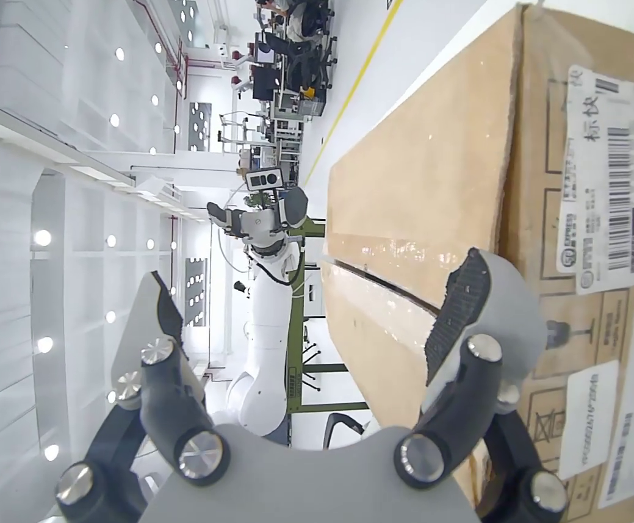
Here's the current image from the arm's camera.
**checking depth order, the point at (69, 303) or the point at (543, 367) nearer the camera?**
Looks like the point at (543, 367).

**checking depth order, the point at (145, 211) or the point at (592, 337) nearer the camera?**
Looks like the point at (592, 337).

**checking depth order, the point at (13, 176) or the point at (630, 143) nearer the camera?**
Looks like the point at (630, 143).

